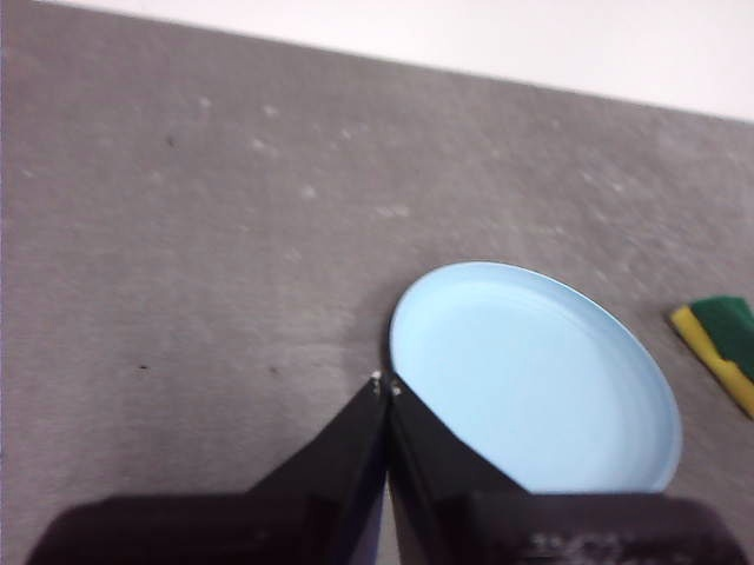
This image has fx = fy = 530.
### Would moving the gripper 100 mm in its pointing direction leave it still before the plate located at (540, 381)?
yep

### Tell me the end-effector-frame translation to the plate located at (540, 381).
10.9 cm right; 12.7 cm down; 21.7 cm forward

